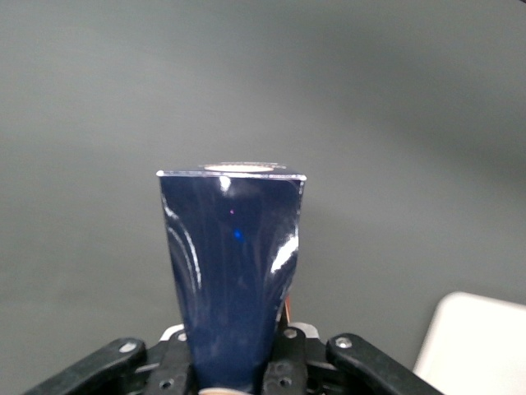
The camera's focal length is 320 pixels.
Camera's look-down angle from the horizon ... 77°
